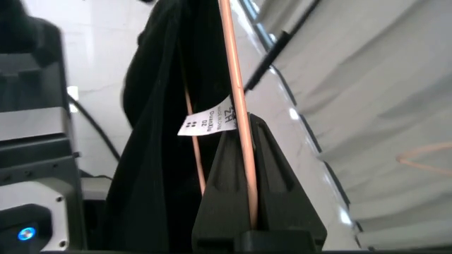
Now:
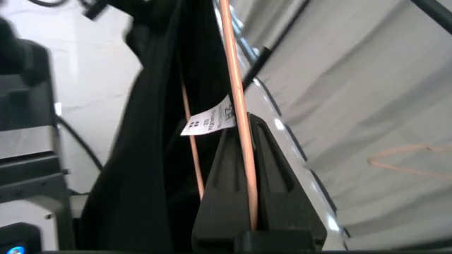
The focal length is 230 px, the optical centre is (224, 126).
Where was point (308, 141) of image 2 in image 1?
[323, 132]
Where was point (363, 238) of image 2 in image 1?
[376, 233]
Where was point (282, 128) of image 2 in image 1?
[296, 118]
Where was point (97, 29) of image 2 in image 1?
[112, 11]
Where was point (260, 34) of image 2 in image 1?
[277, 19]
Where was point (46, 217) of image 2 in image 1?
[56, 200]
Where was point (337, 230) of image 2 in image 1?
[349, 223]
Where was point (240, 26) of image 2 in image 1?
[256, 10]
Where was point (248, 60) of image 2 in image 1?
[264, 46]
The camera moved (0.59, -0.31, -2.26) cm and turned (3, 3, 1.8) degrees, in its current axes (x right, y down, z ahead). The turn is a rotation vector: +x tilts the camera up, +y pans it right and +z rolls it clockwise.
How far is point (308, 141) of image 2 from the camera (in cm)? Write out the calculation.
In image 1: (323, 132)
Lens distortion: small
Corrected for the turn = (323, 132) rotated by (-3, -3, -1.8) degrees = (310, 141)
Parallax in x = 310 − 308 = 2 px, too small to triangulate
Estimated depth ≈ 165.0 cm
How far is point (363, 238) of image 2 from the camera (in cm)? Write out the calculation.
In image 1: (376, 233)
Lens distortion: small
Corrected for the turn = (376, 233) rotated by (-3, -3, -1.8) degrees = (366, 240)
Parallax in x = 366 − 363 = 3 px, too small to triangulate
Estimated depth ≈ 130.0 cm
